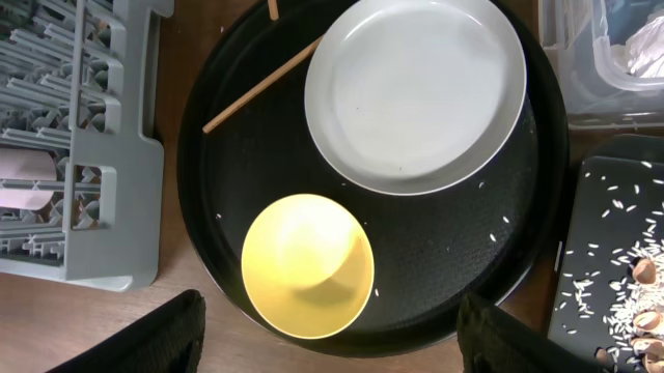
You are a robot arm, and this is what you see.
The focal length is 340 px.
Operator: is the yellow bowl thinner than 49 mm across
Robot: no
Operator: Can you measure the yellow bowl at (307, 257) to the plate at (416, 88)? Reply in plain English.
Robot: A string stretched from the yellow bowl at (307, 257) to the plate at (416, 88) would measure 186 mm.
Operator: Depth estimate for the plate at (416, 88), please. Reply in plain English.
Robot: The range from the camera to the plate at (416, 88) is 304 mm.
